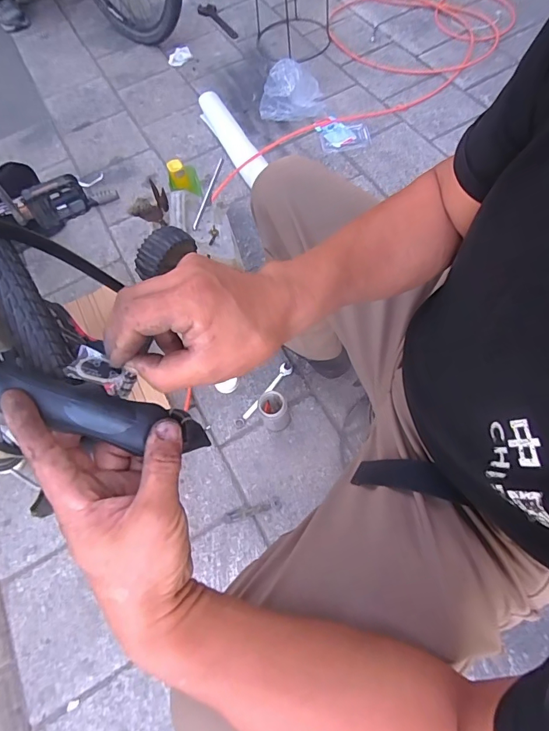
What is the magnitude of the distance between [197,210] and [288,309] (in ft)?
1.97

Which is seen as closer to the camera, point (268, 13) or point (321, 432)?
point (321, 432)

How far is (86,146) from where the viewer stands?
131.1 centimetres

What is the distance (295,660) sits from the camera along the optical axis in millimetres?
294

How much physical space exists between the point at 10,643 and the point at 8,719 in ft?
0.36

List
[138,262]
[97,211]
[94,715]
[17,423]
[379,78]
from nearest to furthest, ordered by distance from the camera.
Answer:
1. [17,423]
2. [138,262]
3. [94,715]
4. [97,211]
5. [379,78]

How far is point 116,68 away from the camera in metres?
1.44

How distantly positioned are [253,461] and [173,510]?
641 mm

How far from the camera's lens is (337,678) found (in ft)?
0.94

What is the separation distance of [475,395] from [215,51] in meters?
1.72

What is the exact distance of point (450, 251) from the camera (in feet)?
1.27

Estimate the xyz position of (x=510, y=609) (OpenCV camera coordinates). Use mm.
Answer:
(213, 215, 397)

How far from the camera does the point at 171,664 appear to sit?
11.05 inches

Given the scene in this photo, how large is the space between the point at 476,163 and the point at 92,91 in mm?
1600

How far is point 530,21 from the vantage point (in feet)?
4.50

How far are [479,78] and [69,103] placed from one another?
4.655 feet

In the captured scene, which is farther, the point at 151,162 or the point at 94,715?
the point at 151,162

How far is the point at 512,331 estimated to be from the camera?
0.26m

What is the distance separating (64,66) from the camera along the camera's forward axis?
57.25 inches

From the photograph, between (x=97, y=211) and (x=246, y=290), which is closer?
(x=246, y=290)

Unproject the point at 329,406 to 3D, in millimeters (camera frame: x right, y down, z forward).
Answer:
(126, 84, 956)

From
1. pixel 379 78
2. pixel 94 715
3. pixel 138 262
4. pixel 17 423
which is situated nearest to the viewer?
pixel 17 423

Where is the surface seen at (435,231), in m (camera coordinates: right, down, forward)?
(0.148, -0.127, 0.369)
